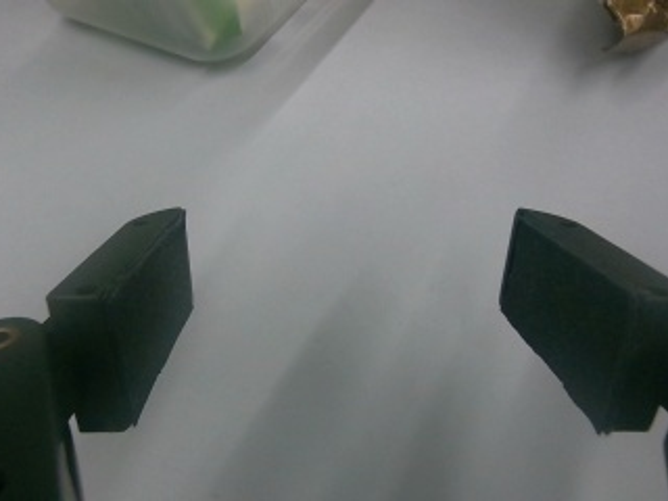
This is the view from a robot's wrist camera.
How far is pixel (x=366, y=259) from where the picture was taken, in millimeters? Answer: 148
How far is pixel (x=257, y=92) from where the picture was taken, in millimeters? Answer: 195
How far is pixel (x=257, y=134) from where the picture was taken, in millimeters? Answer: 182
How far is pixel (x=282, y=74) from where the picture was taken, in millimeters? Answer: 200
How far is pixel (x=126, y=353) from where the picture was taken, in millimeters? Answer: 74
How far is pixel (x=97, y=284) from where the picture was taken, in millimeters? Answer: 72
